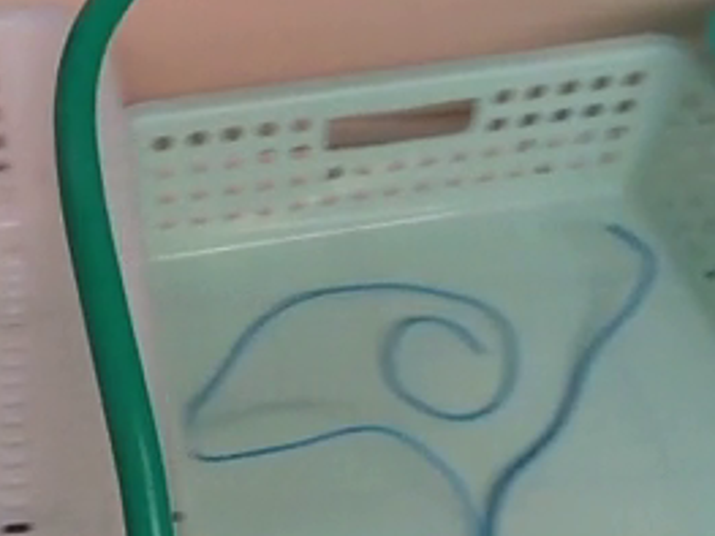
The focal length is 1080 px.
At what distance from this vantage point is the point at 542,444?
17.46 inches

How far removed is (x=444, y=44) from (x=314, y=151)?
128 millimetres

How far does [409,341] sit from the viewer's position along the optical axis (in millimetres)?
469

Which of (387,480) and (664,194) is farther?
(664,194)

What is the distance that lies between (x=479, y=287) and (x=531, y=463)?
0.09 meters

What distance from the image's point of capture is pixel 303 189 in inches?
18.92

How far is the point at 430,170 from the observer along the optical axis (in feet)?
1.62

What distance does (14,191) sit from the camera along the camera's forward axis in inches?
18.88

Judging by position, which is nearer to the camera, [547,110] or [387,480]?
[387,480]

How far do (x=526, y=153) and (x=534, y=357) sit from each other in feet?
0.31

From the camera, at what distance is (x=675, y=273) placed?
0.51 metres

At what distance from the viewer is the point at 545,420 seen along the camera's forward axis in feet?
1.48

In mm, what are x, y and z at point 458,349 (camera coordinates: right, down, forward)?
(41, 35, 470)

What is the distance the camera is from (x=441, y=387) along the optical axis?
45.6cm

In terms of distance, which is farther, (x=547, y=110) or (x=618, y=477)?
(x=547, y=110)

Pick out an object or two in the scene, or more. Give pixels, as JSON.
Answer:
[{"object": "green cable", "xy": [112, 300]}]

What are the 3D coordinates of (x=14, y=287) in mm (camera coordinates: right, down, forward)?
(-152, 8, 463)

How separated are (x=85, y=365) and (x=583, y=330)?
8.38 inches
